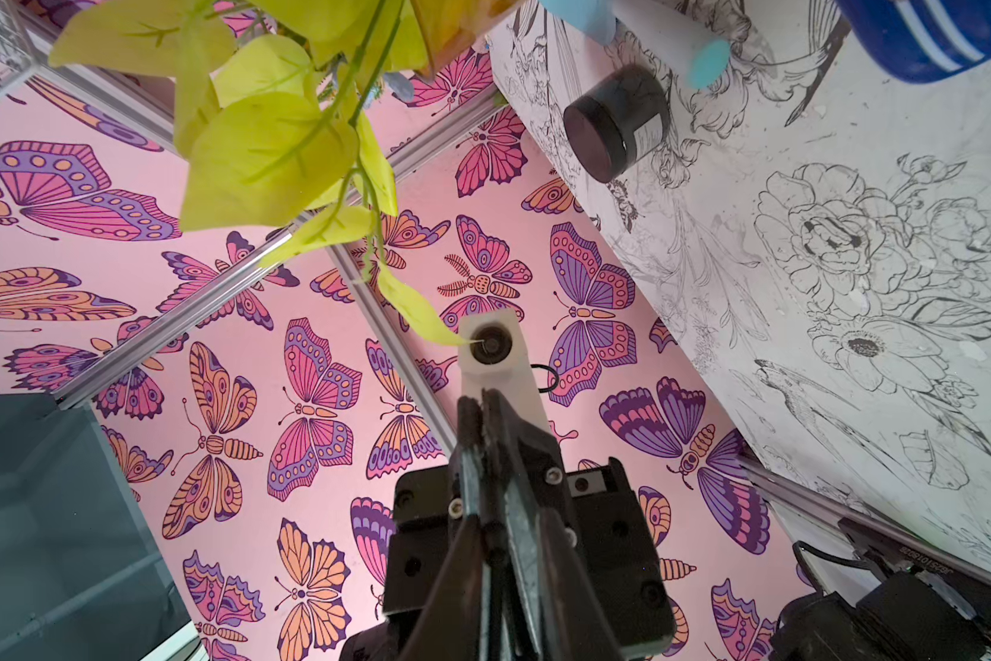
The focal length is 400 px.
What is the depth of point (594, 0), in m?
0.307
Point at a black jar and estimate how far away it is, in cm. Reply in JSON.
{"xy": [618, 123], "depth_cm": 31.3}
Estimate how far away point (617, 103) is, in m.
0.315
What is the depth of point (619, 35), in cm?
32.2
